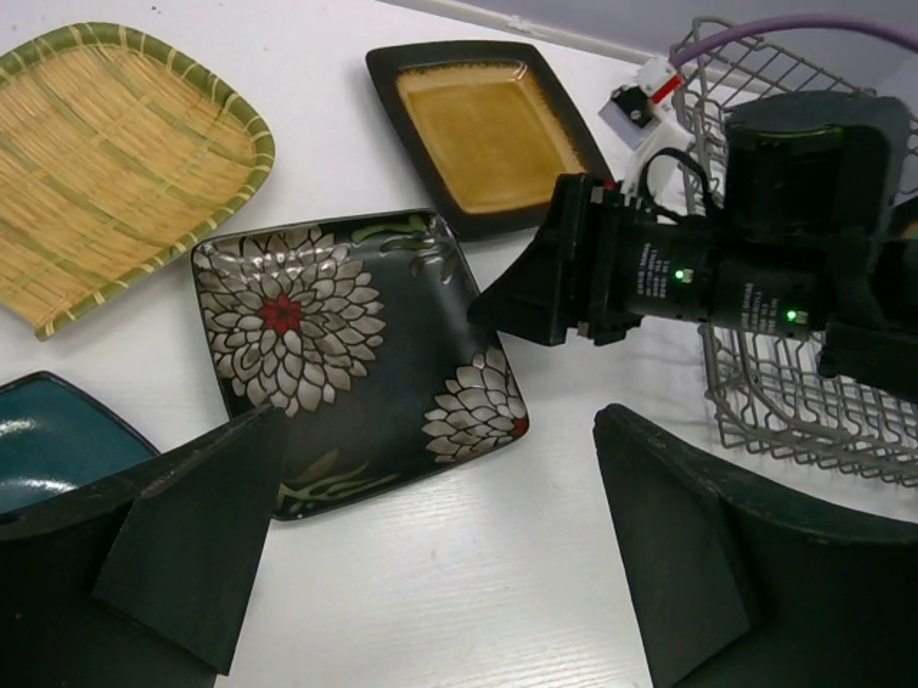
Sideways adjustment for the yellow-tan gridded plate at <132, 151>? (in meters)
left by 0.216 m

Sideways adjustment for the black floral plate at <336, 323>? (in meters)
left by 0.082 m

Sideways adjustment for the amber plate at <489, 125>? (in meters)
right by 0.032 m

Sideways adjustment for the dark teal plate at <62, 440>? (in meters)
left by 0.208 m

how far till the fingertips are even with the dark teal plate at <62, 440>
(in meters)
0.069 m

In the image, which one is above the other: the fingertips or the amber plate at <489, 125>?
the amber plate at <489, 125>

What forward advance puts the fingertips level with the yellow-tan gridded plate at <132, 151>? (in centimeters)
26.1 cm

